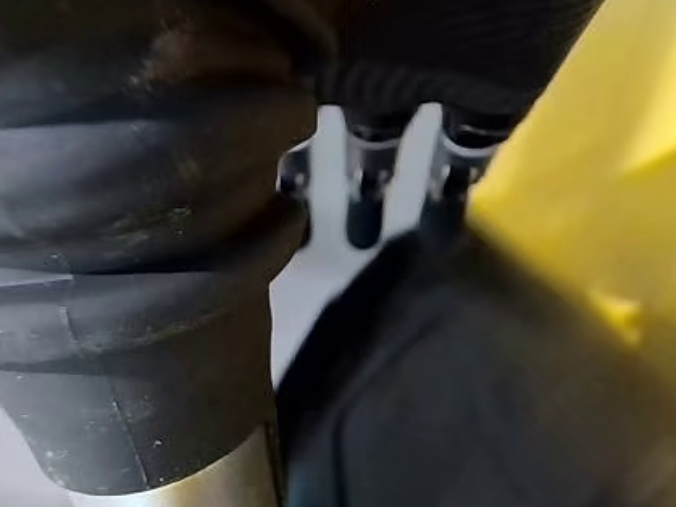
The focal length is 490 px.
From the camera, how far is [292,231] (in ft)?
0.232

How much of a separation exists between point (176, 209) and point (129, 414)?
3.3 cm

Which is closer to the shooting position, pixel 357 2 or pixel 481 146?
pixel 357 2

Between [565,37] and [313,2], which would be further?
[565,37]

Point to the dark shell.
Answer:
(475, 475)

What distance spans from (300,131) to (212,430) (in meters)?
0.048

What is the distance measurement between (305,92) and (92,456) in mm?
62

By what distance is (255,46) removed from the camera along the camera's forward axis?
0.056m

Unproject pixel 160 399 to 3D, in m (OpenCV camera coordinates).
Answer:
(-0.026, 0.021, 0.067)

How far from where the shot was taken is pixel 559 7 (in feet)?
0.247

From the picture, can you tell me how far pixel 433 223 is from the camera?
195 mm

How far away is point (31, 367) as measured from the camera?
0.060 metres

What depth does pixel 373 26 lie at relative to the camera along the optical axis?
7.3 centimetres

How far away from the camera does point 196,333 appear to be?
0.065 metres

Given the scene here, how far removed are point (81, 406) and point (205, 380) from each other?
0.018 m

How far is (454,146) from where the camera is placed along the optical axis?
146mm

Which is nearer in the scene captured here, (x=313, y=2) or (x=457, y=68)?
(x=313, y=2)

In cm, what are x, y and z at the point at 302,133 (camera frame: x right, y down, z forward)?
(-0.5, -1.6, 6.8)
